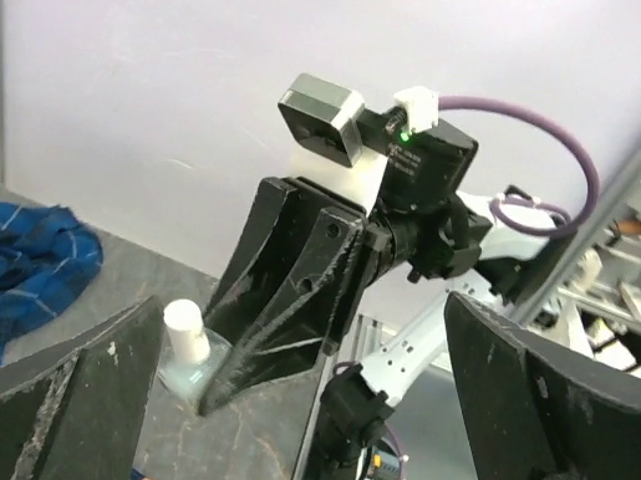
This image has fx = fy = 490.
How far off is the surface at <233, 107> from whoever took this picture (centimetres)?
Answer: 79.6 cm.
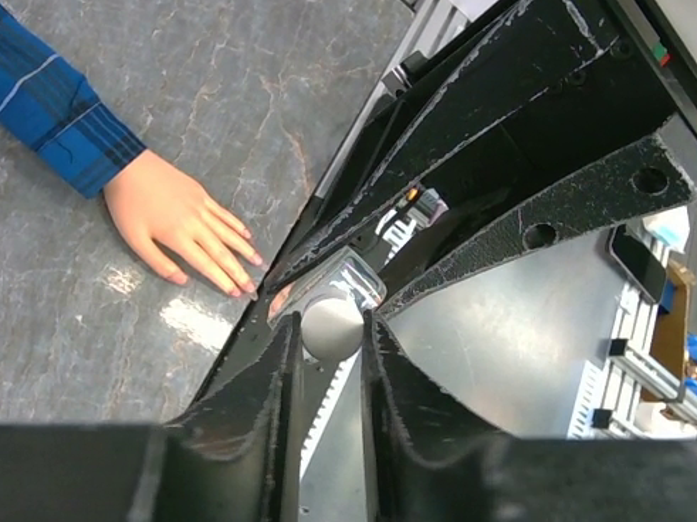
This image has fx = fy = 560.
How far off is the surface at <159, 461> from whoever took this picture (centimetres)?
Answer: 3.6 cm.
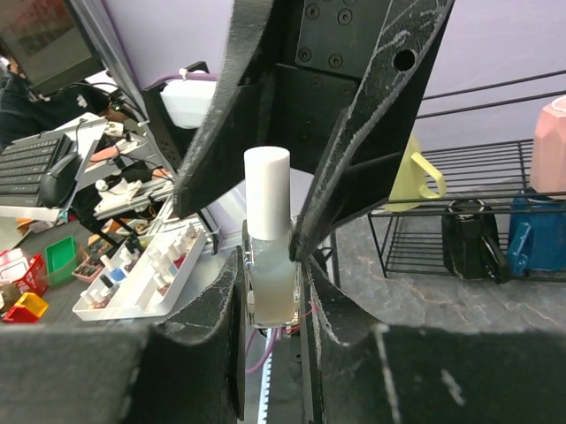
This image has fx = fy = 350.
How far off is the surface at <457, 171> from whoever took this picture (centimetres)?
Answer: 77.5 cm.
